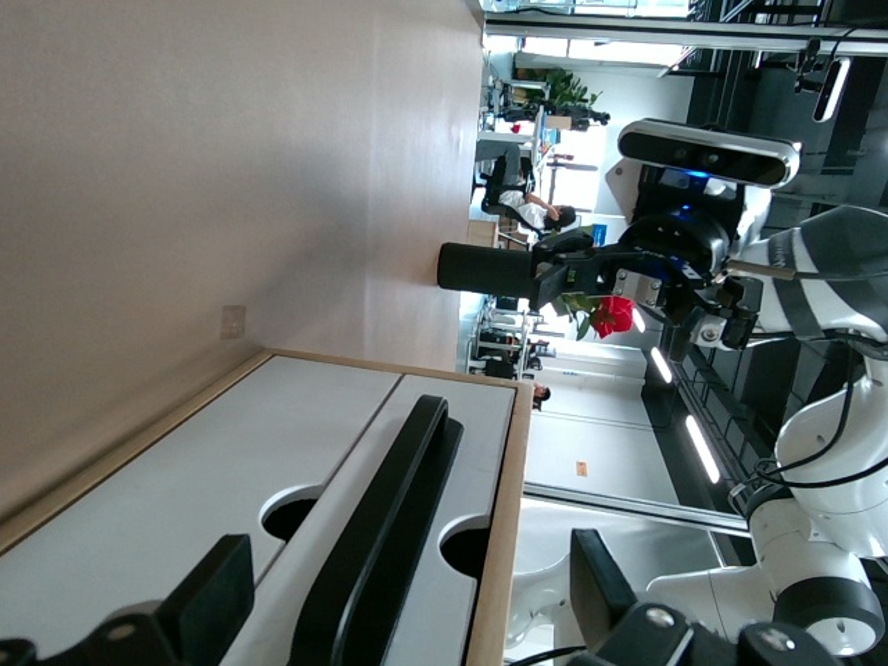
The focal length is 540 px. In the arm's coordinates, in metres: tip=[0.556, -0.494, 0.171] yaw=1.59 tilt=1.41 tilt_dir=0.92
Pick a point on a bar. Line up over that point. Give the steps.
Bar: pixel (382, 534)
Where the gripper would land: left of the picture
Error right in the picture: about 0.013 m
Error up in the picture: about -0.024 m
Picture right, in the arm's axes = (cos(yaw), sin(yaw)) = (cos(1.59), sin(1.59)) = (-0.019, 1.000)
Picture up, in the arm's axes = (-sin(yaw), cos(yaw)) = (-1.000, -0.019)
Move = error right * picture right + error up * picture up = 0.013 * (-0.019, 1.000) + (-0.024) * (-1.000, -0.019) = (0.024, 0.013) m
New position = tip + move = (0.556, -0.494) + (0.024, 0.013) = (0.580, -0.481) m
Distance to move = sqrt(0.024^2 + 0.013^2) = 0.027 m
Lined up before moving (within 0.02 m)? 0.027 >= 0.02, so no
